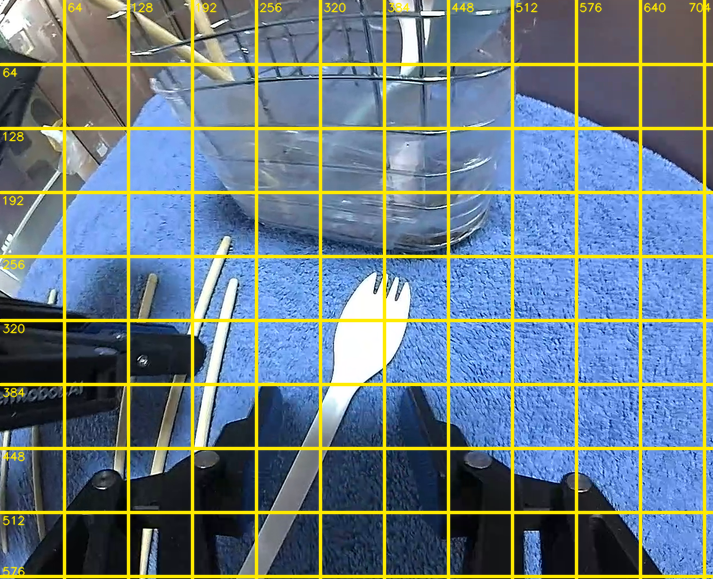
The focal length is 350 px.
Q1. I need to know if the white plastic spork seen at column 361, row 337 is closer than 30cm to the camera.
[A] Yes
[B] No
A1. [A]

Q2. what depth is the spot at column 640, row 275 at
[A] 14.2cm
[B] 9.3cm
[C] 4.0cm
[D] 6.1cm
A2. [A]

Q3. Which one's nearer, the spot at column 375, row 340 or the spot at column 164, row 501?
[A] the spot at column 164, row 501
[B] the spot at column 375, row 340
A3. [A]

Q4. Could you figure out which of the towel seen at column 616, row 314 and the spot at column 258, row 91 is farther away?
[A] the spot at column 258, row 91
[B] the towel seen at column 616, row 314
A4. [B]

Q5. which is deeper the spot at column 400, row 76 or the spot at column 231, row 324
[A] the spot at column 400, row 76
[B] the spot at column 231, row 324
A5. [B]

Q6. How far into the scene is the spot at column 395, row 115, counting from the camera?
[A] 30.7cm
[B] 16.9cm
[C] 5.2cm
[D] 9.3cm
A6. [D]

